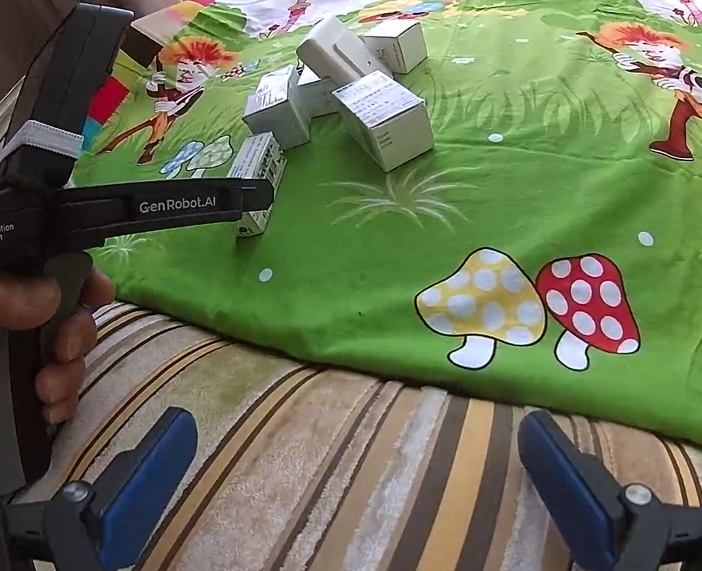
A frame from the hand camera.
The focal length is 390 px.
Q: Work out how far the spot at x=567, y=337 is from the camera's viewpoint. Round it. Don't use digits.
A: sixteen centimetres
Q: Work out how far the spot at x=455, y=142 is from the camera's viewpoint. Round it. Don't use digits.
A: twenty-five centimetres
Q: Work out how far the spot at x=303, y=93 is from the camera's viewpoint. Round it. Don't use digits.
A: thirty centimetres
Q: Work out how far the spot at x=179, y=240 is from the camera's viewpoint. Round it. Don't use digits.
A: twenty-nine centimetres
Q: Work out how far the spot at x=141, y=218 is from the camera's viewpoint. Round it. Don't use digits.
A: twelve centimetres
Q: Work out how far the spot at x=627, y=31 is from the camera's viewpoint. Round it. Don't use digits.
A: twenty-eight centimetres
